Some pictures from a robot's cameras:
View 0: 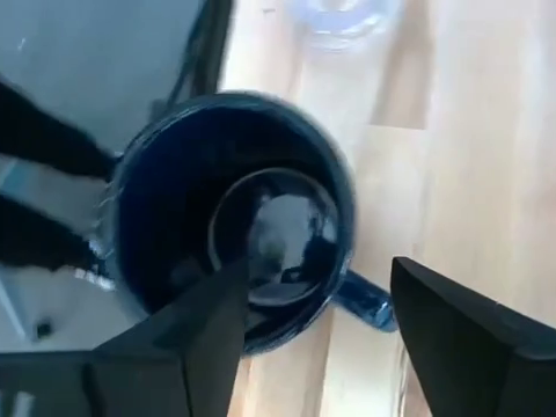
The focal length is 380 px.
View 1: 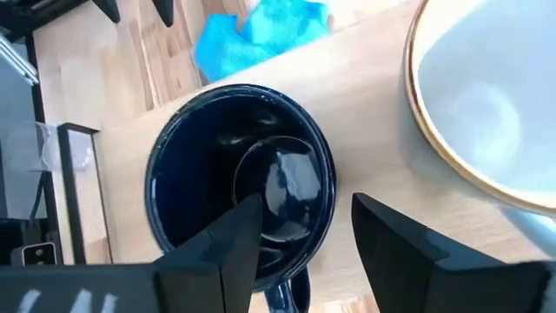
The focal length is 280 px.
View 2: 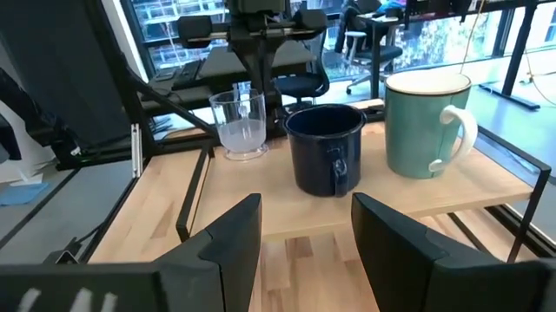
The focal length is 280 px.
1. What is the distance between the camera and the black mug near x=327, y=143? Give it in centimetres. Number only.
31.1
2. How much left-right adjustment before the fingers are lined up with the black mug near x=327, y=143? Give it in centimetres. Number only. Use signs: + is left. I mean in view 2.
-3.8
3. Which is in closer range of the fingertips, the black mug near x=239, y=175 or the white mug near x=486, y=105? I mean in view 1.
black mug
